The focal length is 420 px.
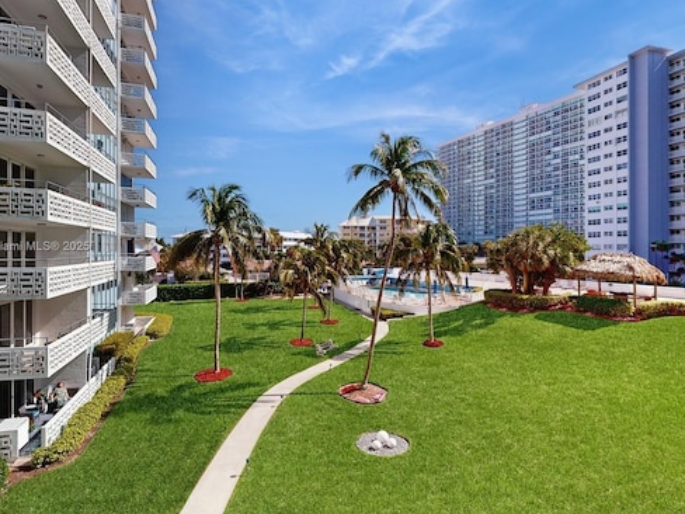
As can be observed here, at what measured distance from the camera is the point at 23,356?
47.7 feet

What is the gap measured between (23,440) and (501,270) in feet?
107

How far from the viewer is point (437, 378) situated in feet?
69.3

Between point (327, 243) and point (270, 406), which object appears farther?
point (327, 243)

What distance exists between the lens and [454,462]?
1367 centimetres

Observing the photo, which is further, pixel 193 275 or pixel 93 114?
pixel 193 275

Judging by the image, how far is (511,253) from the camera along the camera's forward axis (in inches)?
1314

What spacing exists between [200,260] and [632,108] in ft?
270

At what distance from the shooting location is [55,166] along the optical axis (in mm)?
19859

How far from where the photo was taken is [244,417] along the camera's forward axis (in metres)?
17.6

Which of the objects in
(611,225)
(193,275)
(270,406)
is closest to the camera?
(270,406)

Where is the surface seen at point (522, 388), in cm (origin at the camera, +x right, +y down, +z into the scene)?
(831, 602, 1915)

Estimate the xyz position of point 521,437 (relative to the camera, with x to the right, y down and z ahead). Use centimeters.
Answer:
(643, 645, 1498)

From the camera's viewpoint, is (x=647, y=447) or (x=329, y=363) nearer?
(x=647, y=447)

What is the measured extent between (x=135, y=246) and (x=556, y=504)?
33.5 meters

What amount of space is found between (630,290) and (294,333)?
32839 millimetres

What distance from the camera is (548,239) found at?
1257 inches

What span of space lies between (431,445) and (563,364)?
10.9 meters

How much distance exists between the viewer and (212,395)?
65.7ft

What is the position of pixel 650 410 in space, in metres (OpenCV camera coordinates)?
(12.15, 6.05, 16.24)

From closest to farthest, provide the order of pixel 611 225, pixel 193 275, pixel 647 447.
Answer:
1. pixel 647 447
2. pixel 193 275
3. pixel 611 225

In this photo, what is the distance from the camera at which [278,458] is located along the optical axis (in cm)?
1431

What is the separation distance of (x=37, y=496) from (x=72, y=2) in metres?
18.2
